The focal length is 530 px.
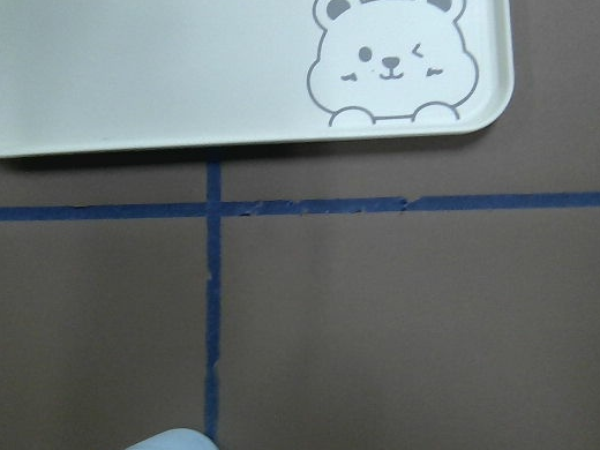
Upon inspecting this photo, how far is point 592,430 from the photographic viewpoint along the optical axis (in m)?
0.34

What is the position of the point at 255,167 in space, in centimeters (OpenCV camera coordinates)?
(-3.0, -3.9, 36.2)

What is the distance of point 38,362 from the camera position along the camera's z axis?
1.157 ft

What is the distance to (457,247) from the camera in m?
0.35

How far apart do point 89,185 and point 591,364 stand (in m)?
0.35

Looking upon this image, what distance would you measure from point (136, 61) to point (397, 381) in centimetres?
28.0

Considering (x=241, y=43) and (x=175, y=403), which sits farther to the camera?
(x=241, y=43)

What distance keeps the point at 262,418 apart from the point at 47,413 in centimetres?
14.5

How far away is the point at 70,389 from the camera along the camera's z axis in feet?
1.15

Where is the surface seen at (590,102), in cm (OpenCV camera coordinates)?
(19.0, -8.0, 35.9)

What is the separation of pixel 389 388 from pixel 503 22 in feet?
0.83

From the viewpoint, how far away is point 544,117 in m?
0.36

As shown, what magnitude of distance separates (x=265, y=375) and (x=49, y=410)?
0.15 meters

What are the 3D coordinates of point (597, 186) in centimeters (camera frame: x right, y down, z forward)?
(19.1, -2.5, 35.3)

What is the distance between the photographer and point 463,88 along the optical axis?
1.184ft

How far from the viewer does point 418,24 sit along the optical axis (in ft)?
1.20

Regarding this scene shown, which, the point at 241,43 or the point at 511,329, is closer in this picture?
the point at 511,329

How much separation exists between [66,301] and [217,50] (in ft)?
0.66

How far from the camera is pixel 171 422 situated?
0.35m

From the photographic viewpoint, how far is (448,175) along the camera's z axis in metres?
0.36
